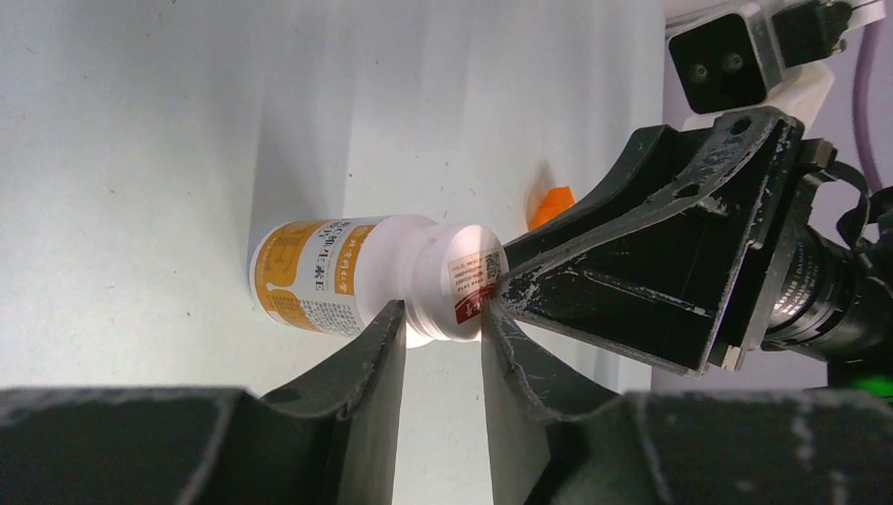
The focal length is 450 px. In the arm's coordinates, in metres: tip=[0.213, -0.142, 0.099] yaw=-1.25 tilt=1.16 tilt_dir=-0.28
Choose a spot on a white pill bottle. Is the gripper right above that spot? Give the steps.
White pill bottle: at (316, 274)
Where the gripper would land: (444, 310)
Error right in the picture ≈ -0.014 m
Error up in the picture ≈ 0.011 m
Picture right, in the arm's axes = (cos(yaw), sin(yaw)) = (cos(-1.25), sin(-1.25)) = (0.315, -0.949)
Picture up, in the arm's axes = (-sin(yaw), cos(yaw)) = (0.949, 0.315)
Move = error right · picture right + error up · picture up = -0.014 · (0.315, -0.949) + 0.011 · (0.949, 0.315) = (0.006, 0.017) m
Target = tip + move = (0.213, -0.142) + (0.006, 0.017) = (0.219, -0.125) m
Length of the move = √(0.006² + 0.017²) = 0.018 m
Lined up (within 0.02 m)? 0.018 < 0.02, so yes
